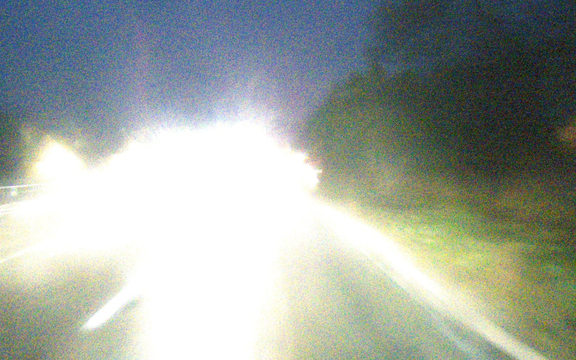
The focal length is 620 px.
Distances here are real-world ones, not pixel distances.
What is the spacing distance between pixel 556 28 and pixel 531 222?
16.3ft

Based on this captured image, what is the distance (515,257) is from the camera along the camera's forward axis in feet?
27.6

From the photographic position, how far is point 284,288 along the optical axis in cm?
761

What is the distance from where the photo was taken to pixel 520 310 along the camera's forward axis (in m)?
5.82

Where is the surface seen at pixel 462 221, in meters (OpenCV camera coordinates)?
(3.66, 0.84, 13.01)

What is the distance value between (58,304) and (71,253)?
4.53 meters

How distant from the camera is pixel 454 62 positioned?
23.2 m

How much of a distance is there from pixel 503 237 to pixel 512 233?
554mm

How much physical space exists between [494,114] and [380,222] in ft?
25.8

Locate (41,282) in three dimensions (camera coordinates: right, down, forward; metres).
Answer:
(-3.30, 1.30, 8.27)

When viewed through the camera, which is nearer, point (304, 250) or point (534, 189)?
point (304, 250)

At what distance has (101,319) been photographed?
6.09m

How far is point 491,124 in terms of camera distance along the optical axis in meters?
20.8

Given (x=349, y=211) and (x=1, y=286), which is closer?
(x=1, y=286)

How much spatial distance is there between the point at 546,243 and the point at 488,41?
15053 mm

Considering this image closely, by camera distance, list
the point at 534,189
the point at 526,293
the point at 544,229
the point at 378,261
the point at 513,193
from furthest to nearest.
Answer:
the point at 513,193 > the point at 534,189 > the point at 544,229 > the point at 378,261 > the point at 526,293

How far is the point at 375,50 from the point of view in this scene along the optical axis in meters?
21.6

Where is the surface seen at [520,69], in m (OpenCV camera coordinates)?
(6.88, -3.13, 18.23)

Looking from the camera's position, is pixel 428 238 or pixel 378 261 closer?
pixel 378 261

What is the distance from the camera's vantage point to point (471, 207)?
17503 mm

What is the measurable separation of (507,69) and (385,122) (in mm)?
9879

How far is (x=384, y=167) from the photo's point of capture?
101 ft

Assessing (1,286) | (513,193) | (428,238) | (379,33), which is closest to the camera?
(1,286)
